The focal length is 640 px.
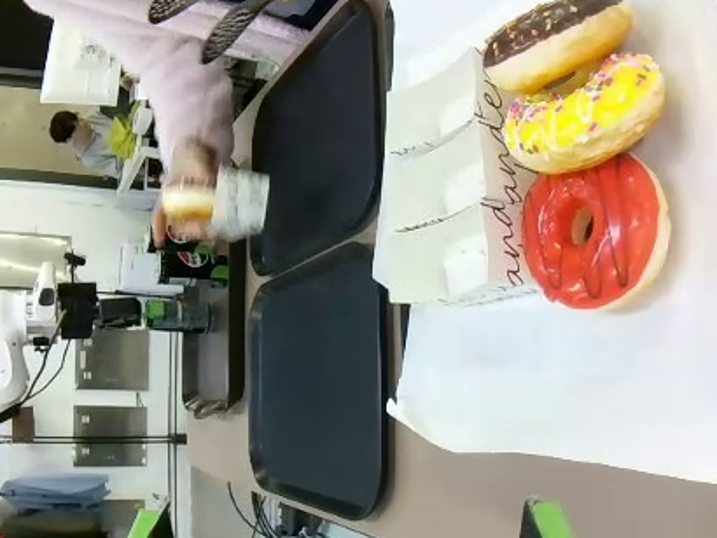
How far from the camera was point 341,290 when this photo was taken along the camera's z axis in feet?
2.004

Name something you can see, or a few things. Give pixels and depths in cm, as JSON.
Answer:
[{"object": "donuts", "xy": [581, 114], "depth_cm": 28.8}]

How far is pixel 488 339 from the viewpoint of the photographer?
404 mm

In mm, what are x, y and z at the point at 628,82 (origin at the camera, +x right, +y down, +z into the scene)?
(127, -90, 276)

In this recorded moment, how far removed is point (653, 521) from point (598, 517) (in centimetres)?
4.0

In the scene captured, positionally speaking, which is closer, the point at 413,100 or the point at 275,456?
the point at 413,100

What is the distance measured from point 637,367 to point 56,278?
2.698 feet

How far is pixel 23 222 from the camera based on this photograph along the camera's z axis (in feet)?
11.149

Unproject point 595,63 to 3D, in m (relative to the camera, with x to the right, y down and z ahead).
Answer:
(0.133, -0.118, 0.332)

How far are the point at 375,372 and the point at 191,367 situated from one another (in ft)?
1.702

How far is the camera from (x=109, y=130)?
2.640m

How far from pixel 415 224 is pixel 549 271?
135 millimetres

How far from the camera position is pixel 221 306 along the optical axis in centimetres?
88.3

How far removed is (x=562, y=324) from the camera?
35.4 centimetres

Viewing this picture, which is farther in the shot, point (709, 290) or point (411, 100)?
point (411, 100)

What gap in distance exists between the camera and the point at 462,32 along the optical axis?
459 mm

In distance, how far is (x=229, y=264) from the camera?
33.80 inches
